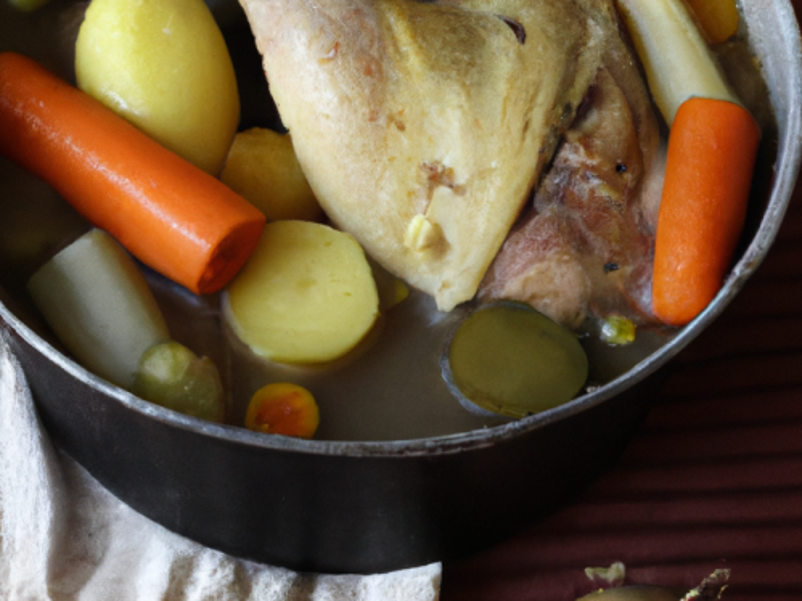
Using depth, how far is the white parsnip at [662, 32] from the whole carrot at [110, 172]? (in inches) Answer in JSON.
Answer:
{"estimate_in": 6.7}
What's the range from the camera to the whole carrot at [110, 172]? (in inches) Answer in JSON.
Answer:
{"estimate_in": 16.0}
How much distance separates the camera from the peeled potato at [161, 66]? (in inches) Answer in JSON.
Answer:
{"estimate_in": 16.4}
Find the depth of the turnip chunk at [100, 306]. (in inches) Answer in JSON.
Answer:
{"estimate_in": 15.6}
